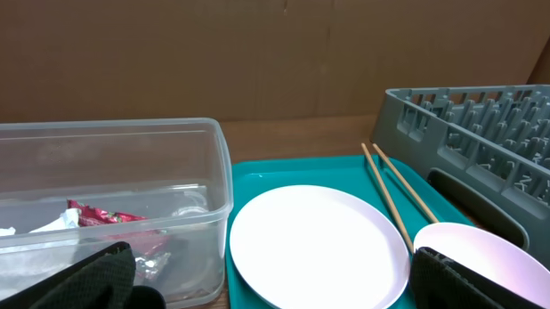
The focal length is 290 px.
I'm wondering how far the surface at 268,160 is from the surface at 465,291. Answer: 39 centimetres
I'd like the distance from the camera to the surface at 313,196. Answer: 38 centimetres
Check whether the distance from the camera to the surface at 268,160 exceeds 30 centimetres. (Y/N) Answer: Y
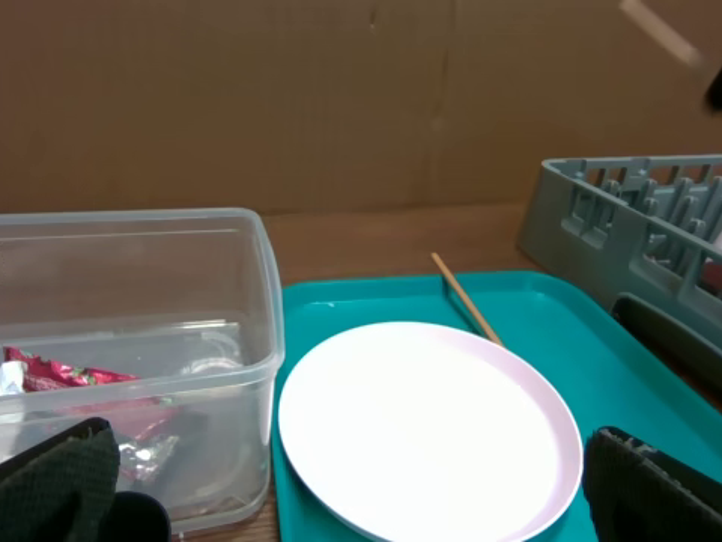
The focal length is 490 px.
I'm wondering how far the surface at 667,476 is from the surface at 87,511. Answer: 10 centimetres
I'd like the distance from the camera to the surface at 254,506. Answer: 26 centimetres
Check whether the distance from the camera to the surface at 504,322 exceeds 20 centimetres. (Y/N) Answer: Y
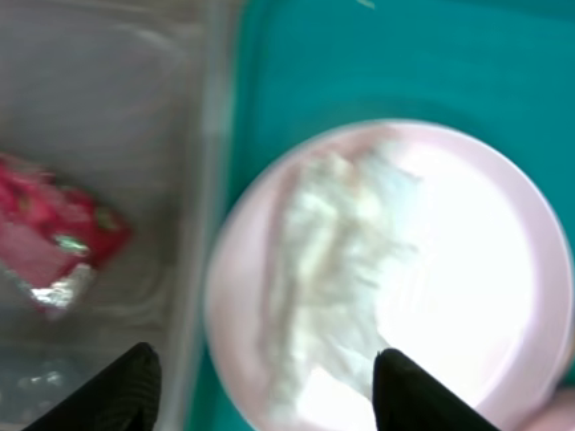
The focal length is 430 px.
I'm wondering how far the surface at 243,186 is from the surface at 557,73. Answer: 18 centimetres
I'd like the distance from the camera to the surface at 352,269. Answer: 24 centimetres
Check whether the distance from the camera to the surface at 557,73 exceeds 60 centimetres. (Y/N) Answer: N
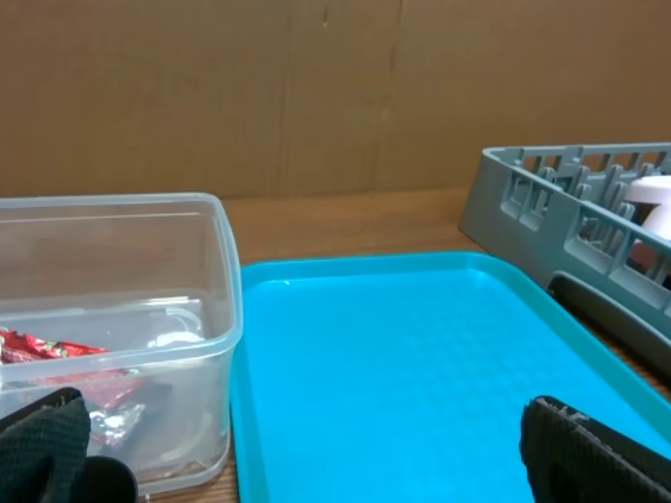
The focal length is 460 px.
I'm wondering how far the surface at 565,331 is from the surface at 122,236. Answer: 38 centimetres
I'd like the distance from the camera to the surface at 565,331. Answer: 41 centimetres
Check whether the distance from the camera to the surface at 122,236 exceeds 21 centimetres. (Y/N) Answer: Y
